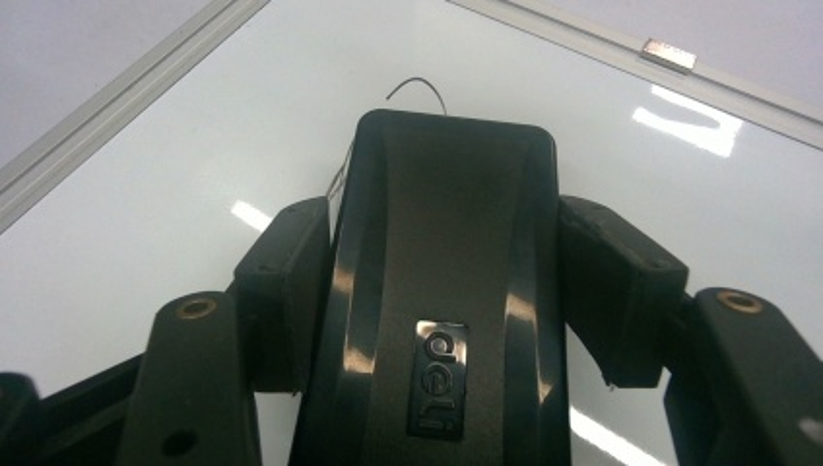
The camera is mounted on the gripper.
[INFO] the small embossed logo plate at [441, 336] span: 2 centimetres
[INFO] the small embossed logo plate at [441, 336] camera range: 8 centimetres
